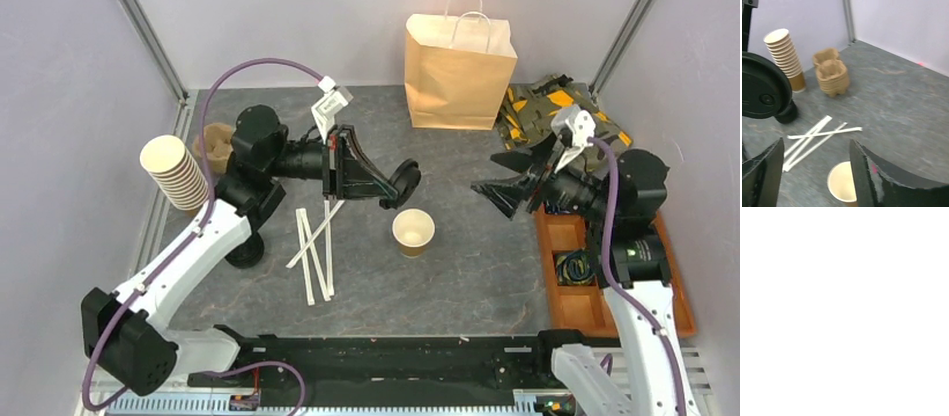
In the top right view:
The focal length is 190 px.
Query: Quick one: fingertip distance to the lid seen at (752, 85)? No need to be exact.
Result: 0.10 meters
